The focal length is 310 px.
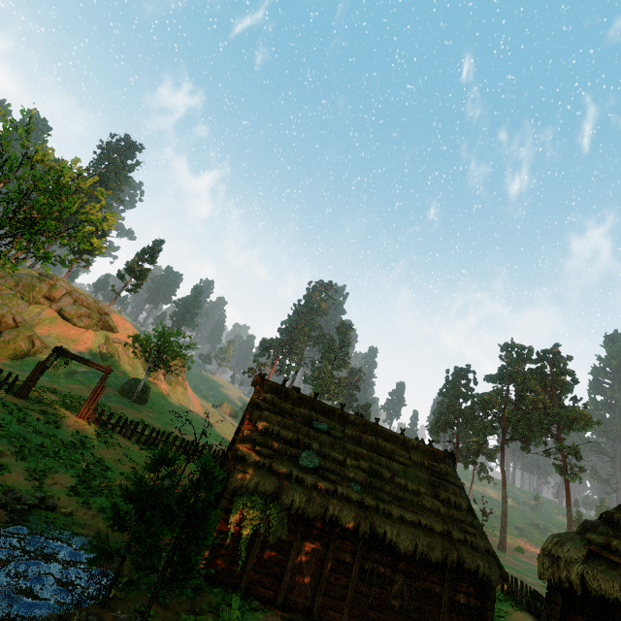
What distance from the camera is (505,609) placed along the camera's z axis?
19.1m

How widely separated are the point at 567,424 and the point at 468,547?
53120 millimetres

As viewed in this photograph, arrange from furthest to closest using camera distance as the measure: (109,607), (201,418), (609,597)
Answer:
(201,418)
(609,597)
(109,607)

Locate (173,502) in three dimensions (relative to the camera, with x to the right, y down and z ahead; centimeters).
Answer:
(-309, 432, 700)

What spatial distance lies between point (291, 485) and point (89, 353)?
4469 centimetres

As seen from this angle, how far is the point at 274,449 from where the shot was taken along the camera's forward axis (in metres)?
13.6

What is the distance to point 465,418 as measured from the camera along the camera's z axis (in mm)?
58531

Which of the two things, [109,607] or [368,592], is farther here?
[368,592]

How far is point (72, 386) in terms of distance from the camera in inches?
1321

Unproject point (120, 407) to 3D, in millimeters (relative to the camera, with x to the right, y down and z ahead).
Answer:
(-20772, 10572, 34000)

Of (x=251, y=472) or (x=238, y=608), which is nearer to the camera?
(x=238, y=608)

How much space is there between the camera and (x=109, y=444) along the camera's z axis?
20.0 metres

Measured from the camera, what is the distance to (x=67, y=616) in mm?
6777

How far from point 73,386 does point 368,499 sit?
3486cm

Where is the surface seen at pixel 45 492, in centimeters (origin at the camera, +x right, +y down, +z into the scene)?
(-1104, 757, 1292)

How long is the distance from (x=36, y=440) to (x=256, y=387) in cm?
1177

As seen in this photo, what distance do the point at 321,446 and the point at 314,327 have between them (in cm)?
6239

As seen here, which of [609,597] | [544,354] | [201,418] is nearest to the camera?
[609,597]

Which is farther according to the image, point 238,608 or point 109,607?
point 238,608

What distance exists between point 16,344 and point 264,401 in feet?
116

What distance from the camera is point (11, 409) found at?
1677 centimetres

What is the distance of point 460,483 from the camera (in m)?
16.6

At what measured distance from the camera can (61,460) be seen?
16.1 meters
